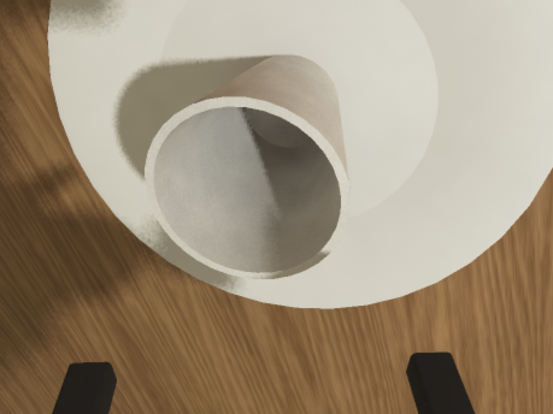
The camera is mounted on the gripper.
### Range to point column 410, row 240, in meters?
about 0.240 m

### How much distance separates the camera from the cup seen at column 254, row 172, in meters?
about 0.209 m

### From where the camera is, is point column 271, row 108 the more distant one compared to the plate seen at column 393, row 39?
no

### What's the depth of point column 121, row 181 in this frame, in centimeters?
about 25.2 cm

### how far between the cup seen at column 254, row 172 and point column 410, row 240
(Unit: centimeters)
about 9.1 cm

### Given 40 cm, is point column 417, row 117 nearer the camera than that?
yes

